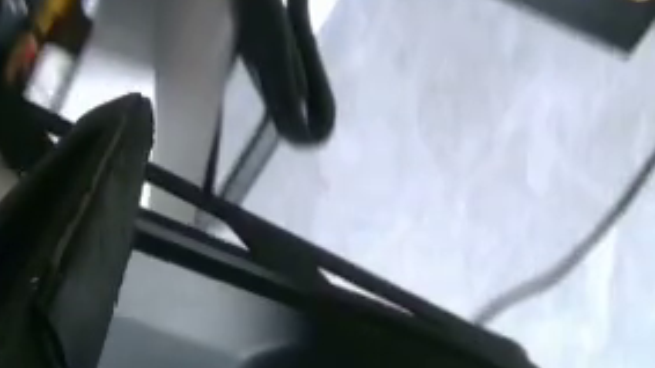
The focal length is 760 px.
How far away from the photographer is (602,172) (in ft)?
2.58

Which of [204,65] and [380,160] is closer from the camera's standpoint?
[204,65]

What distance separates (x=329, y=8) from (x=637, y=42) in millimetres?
282

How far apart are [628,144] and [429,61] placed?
0.769ft

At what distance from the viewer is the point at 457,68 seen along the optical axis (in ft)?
2.35

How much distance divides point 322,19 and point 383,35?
58mm

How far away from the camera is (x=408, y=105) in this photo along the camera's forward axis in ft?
2.45

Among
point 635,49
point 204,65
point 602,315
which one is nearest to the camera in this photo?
point 204,65

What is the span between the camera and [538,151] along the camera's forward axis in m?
0.78

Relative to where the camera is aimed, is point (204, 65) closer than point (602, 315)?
Yes

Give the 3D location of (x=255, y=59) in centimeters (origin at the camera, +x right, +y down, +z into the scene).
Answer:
(-4.4, -7.9, 47.5)

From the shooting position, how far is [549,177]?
2.615 ft

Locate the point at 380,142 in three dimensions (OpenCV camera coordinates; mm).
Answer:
(56, -44, 780)

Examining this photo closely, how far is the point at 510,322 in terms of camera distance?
3.098ft

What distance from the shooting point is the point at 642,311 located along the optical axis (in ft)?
3.02

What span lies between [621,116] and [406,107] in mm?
218

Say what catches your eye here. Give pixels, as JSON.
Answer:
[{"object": "cable", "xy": [628, 193]}]

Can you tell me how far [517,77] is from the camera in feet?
2.37
